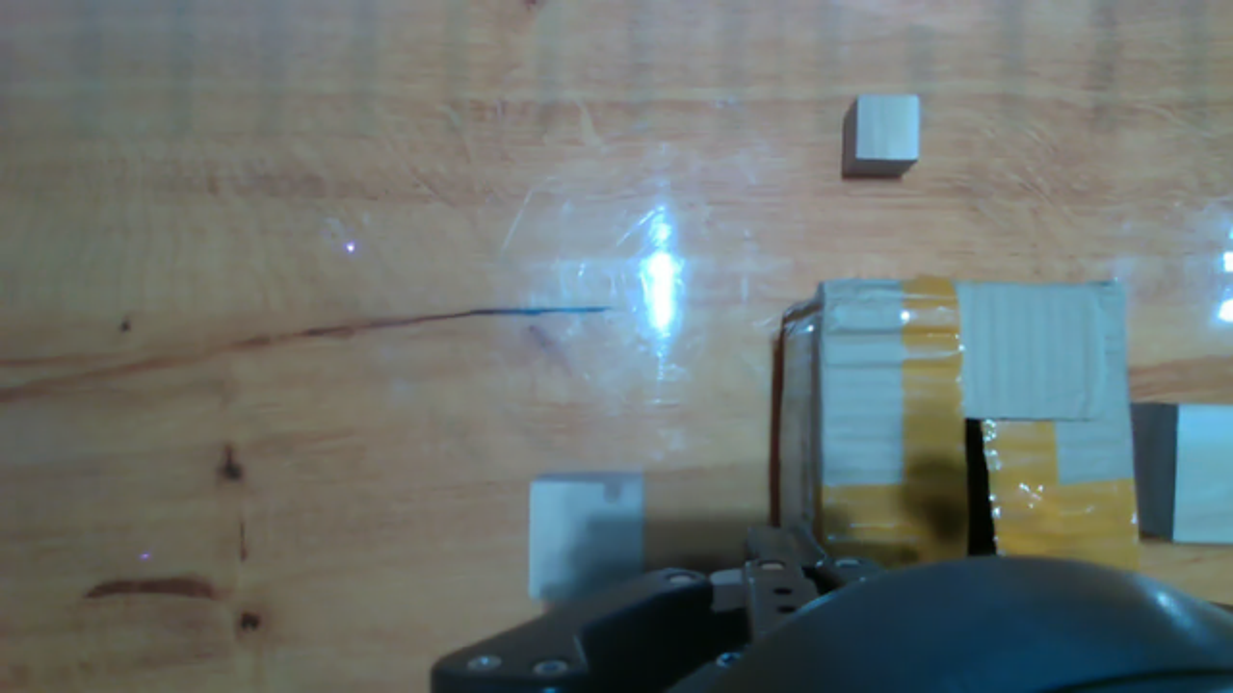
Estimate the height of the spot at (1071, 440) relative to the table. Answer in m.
0.113
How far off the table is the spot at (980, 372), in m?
0.115
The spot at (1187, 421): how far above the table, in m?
0.058
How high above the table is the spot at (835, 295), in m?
0.114
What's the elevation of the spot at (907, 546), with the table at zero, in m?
0.114
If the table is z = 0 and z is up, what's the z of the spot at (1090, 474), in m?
0.113
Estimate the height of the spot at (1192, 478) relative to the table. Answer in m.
0.057
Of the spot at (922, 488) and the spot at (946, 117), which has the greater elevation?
spot at (922, 488)
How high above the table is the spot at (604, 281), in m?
0.000
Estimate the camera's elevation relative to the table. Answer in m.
0.424
